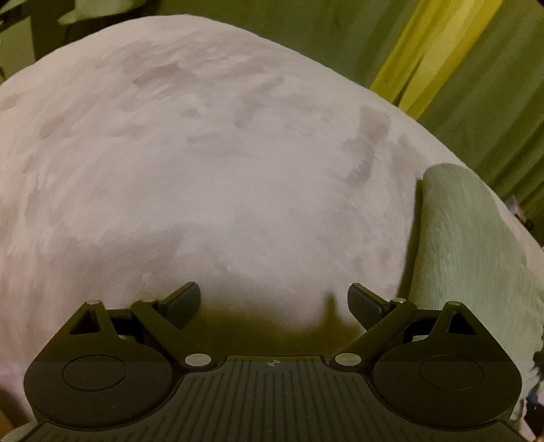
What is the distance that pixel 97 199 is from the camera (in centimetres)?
15.8

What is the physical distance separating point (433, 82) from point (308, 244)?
45.00 inches

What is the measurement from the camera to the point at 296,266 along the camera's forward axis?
18.1cm

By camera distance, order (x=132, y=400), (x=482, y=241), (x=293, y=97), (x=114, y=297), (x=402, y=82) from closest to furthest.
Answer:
1. (x=132, y=400)
2. (x=114, y=297)
3. (x=482, y=241)
4. (x=293, y=97)
5. (x=402, y=82)

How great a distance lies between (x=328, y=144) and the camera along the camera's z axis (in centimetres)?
26.4

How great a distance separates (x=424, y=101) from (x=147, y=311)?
1270 millimetres

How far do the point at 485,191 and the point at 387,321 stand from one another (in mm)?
315

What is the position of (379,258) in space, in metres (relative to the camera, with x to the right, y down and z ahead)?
(0.090, 0.025, 0.205)

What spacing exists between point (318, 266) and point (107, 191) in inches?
6.69

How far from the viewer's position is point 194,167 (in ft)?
0.652

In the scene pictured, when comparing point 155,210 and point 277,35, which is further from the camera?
point 277,35

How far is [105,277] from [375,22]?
1177mm

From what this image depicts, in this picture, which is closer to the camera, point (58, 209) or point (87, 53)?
point (58, 209)

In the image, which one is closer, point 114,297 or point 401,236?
point 114,297

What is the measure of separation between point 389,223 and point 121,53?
1.390ft

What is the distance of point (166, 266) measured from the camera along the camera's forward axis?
0.503ft

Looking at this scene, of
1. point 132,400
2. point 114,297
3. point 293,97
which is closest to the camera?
point 132,400

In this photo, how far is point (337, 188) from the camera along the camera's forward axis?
23.2 centimetres

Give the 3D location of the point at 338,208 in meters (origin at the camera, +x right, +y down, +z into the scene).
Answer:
(0.056, -0.018, 0.220)

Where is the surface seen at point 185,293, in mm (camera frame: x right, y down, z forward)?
(-44, 32, 120)

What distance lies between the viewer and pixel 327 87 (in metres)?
0.342

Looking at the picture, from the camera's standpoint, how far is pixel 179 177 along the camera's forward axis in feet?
0.623

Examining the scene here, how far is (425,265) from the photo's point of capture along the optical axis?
195mm
